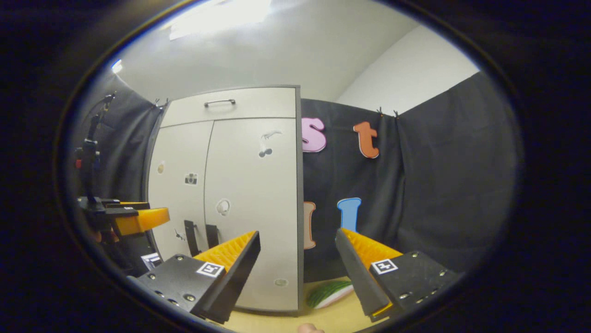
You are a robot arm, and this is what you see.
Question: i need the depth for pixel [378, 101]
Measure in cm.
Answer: Around 116.4 centimeters.

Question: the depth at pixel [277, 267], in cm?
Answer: Around 30.0 centimeters.

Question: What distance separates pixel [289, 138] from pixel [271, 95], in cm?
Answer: Around 20.8 centimeters.

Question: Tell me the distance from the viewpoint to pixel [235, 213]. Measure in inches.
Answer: Around 12.6 inches.

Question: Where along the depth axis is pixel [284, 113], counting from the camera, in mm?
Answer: Around 412 millimeters.

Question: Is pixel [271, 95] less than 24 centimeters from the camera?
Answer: No.

